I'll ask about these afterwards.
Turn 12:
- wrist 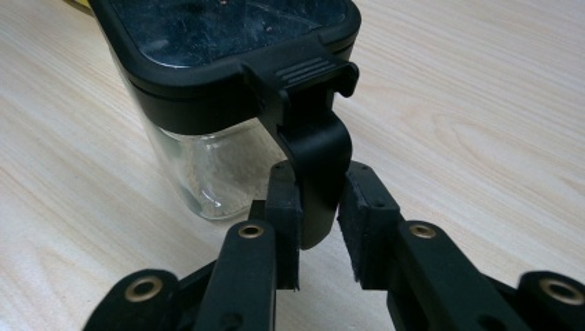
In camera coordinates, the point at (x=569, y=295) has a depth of 5.5 cm.
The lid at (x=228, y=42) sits 7.8 cm from the camera.
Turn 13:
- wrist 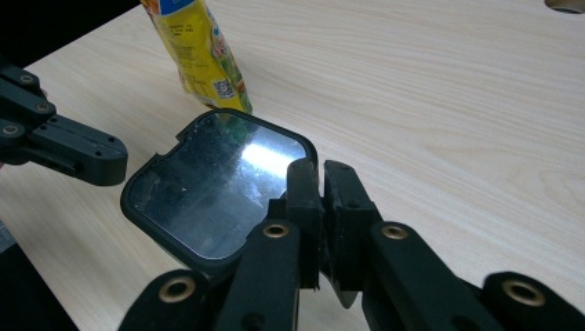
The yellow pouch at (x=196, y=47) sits 22.1 cm from the camera.
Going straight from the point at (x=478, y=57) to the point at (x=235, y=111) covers 26.6 cm.
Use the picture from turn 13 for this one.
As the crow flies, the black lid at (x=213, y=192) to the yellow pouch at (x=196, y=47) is 14.6 cm.
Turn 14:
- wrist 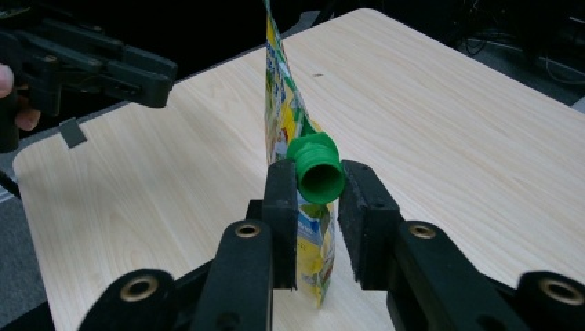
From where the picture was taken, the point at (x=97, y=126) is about 37.4 cm away.
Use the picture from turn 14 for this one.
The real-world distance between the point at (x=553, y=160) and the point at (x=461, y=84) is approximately 14.9 cm.
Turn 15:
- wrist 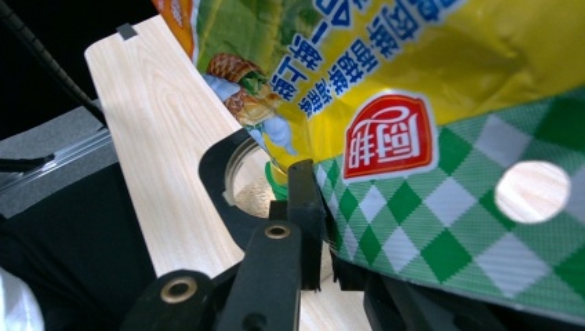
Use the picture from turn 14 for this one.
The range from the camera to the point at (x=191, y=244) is 27.9 cm.
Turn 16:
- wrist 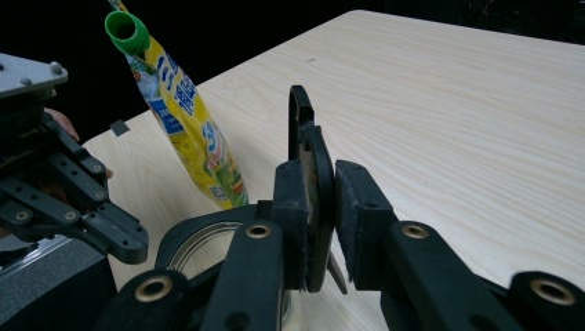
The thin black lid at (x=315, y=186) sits 9.8 cm from the camera.
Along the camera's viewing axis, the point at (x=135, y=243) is 18.1 cm out.
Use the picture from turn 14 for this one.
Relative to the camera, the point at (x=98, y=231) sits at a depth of 28.8 cm.
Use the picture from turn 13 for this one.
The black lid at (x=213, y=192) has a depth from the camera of 12.0 cm.
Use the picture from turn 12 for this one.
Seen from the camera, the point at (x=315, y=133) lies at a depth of 7.9 cm.
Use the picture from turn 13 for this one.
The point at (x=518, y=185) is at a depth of 20.6 cm.
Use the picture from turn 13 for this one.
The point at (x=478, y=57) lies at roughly 29.5 cm from the camera.
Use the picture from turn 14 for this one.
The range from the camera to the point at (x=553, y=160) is 33.9 cm.
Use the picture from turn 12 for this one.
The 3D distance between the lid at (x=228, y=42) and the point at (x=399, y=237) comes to 6.5 cm.
